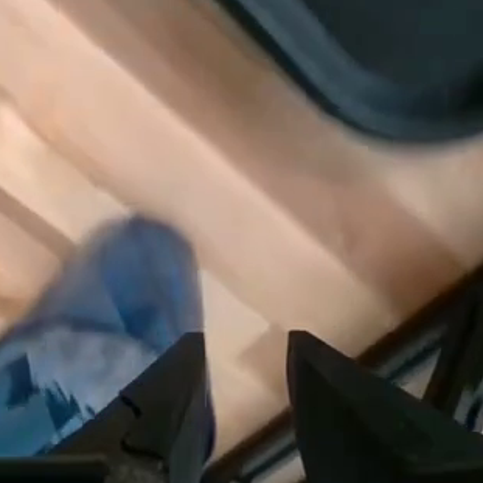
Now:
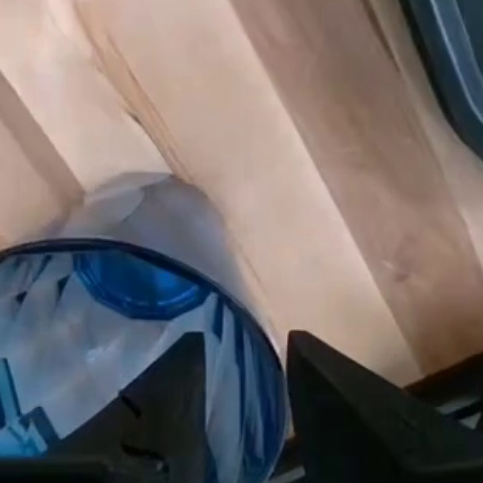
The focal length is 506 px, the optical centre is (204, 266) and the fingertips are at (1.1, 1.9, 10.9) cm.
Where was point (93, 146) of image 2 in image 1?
[73, 214]
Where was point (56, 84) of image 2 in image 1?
[31, 177]
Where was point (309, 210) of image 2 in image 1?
[254, 213]
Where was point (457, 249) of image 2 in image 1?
[390, 210]
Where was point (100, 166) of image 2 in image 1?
[80, 224]
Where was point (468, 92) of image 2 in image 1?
[326, 75]
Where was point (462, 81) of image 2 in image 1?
[315, 67]
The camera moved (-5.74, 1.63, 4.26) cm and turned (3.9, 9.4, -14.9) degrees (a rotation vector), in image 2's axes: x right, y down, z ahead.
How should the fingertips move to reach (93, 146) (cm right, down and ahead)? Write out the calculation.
Same point in image 1: (73, 214)
Lens distortion: small
Corrected for the turn = (73, 214) rotated by (-3.9, -9.4, 14.9) degrees = (-4, 202)
Shift in x = -4 - 93 = -97 px
Pixels from centre = -4 - 204 = -208 px
Depth = (focal length * move right - pixels from centre * move ahead) / shift = (506 * (-5.74) - (-208) * 4.26) / (-97) = (-2904.44 - (-886.08)) / (-97) = -2018.36 / (-97) = 20.8 cm
Right of the camera = (x - centre x) * depth / focal length = (93 - 204) * 20.8 / 506 = -4.6 cm
Down from the camera = (y - centre y) * depth / focal length = (146 - 266) * 20.8 / 506 = -4.9 cm
Offset = (right, down, depth) - fingertips = (-4.6, -4.9, 20.8) - (1.1, 1.9, 10.9) = (-5.7, -6.8, 9.9) cm
Is that point where the fingertips would close? no
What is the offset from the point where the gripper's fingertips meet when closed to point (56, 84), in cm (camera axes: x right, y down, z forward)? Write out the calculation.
Same point in image 1: (31, 177)
Lens distortion: small
Corrected for the turn = (31, 177) rotated by (-3.9, -9.4, 14.9) degrees = (-37, 152)
Shift in x = -37 - 56 = -93 px
Pixels from centre = -37 - 204 = -241 px
Depth = (focal length * move right - pixels from centre * move ahead) / shift = (506 * (-5.74) - (-241) * 4.26) / (-93) = (-2904.44 - (-1026.66)) / (-93) = -1877.78 / (-93) = 20.2 cm
Right of the camera = (x - centre x) * depth / focal length = (56 - 204) * 20.2 / 506 = -5.9 cm
Down from the camera = (y - centre y) * depth / focal length = (84 - 266) * 20.2 / 506 = -7.3 cm
Offset = (right, down, depth) - fingertips = (-5.9, -7.3, 20.2) - (1.1, 1.9, 10.9) = (-7.0, -9.2, 9.3) cm
Is that point where the fingertips would close? no
